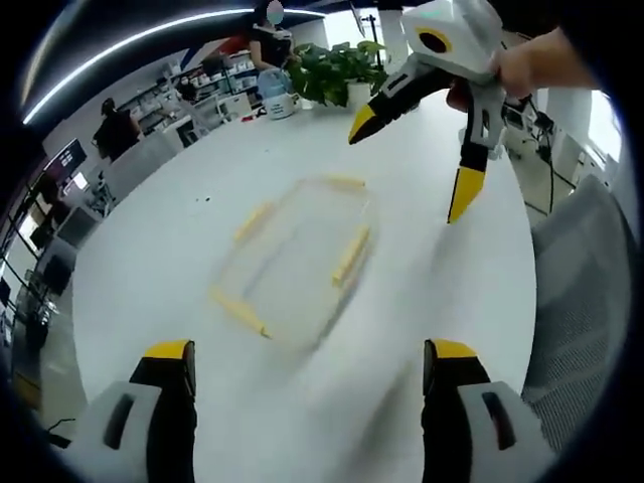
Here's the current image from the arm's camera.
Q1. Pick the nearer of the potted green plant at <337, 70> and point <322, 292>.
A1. point <322, 292>

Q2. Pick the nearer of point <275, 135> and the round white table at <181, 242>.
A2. the round white table at <181, 242>

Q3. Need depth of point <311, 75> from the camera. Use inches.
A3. Estimated at 21.0 in.

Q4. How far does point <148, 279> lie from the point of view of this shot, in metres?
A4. Roughly 0.284 m.

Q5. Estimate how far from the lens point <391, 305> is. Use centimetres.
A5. I'd say 20.4 cm.

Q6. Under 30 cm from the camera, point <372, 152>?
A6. Nope.

